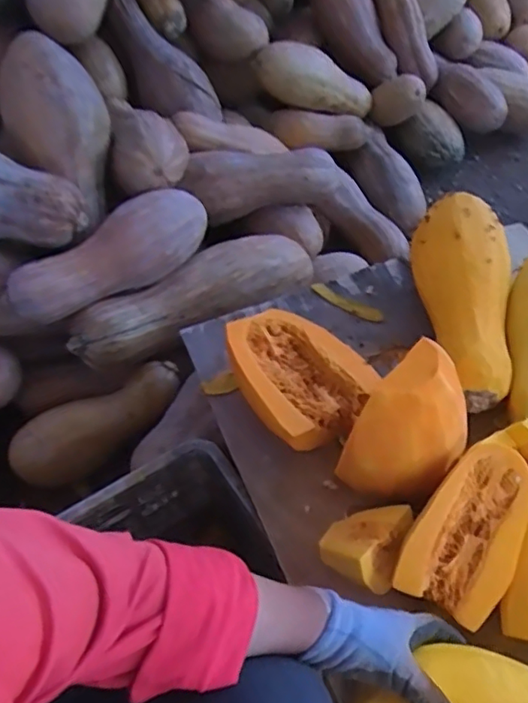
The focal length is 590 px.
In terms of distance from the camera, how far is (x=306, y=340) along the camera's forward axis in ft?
2.496

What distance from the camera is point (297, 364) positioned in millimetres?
743

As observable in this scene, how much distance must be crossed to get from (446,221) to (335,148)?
655 mm

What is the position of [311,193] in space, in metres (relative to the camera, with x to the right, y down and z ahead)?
(0.090, -0.294, 1.103)

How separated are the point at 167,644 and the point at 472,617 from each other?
1.102 feet

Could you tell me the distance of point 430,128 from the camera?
140.8 cm

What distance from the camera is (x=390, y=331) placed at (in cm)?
86.1

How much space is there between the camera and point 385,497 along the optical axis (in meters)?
0.666

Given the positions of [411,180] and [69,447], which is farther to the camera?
[411,180]

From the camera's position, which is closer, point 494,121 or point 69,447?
point 69,447

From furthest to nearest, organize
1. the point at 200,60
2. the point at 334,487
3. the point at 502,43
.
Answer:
1. the point at 502,43
2. the point at 200,60
3. the point at 334,487

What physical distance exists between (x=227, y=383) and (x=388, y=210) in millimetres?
671

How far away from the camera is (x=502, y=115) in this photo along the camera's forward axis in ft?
4.668

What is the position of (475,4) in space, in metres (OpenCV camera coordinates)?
(0.591, -0.965, 1.636)

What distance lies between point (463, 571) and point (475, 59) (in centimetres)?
149.5

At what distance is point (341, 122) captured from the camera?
1320 millimetres

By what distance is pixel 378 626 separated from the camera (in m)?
0.473

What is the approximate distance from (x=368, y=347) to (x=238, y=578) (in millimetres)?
464

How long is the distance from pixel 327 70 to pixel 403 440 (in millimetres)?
961

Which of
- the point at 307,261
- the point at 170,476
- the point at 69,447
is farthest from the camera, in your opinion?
the point at 307,261

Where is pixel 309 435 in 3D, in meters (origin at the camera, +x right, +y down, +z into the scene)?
(0.052, 0.097, 0.671)

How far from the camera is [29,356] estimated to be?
39.01 inches

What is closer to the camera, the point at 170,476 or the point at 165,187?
the point at 170,476
